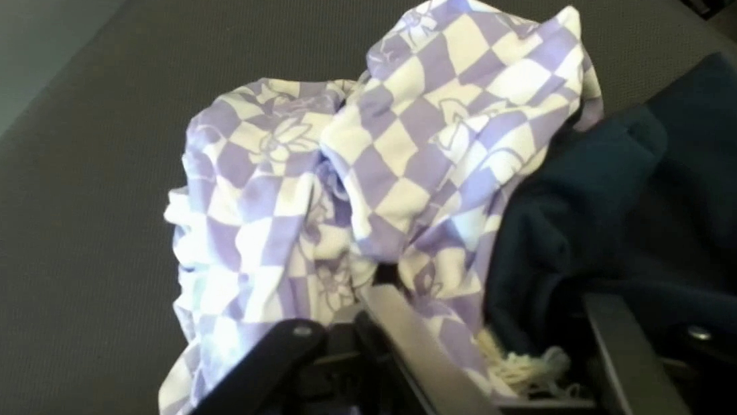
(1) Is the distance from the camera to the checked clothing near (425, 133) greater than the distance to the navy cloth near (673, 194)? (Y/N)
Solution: N
